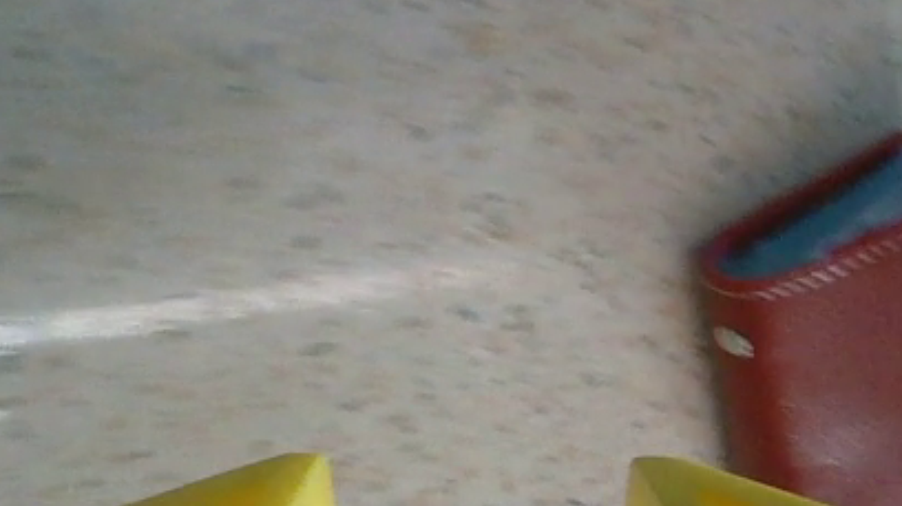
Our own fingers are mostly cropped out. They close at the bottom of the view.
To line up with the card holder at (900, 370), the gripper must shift right.
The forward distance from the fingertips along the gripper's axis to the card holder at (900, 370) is 8 centimeters.
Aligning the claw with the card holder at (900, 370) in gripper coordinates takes 9 centimeters to the right and 5 centimeters down.
